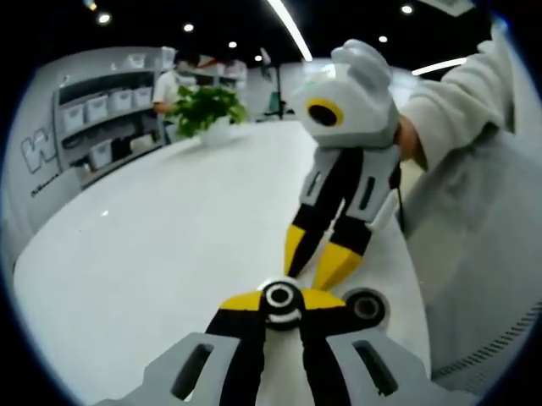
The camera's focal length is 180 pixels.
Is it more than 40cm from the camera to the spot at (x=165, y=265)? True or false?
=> false
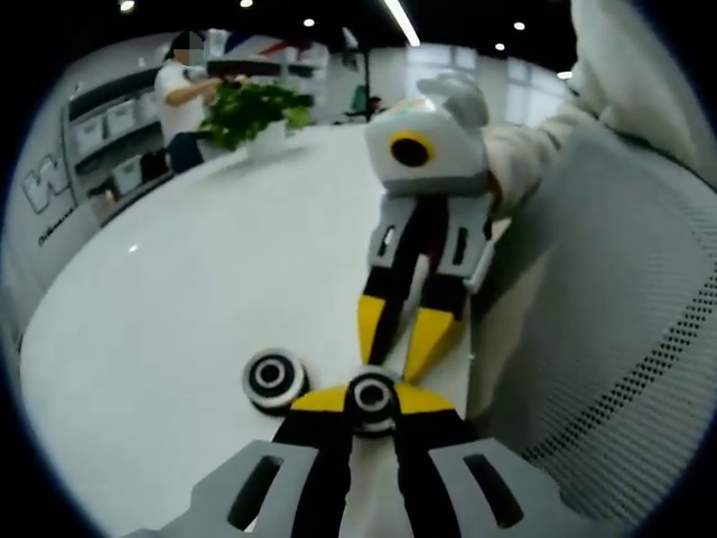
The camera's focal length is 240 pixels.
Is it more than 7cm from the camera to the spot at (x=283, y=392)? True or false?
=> true
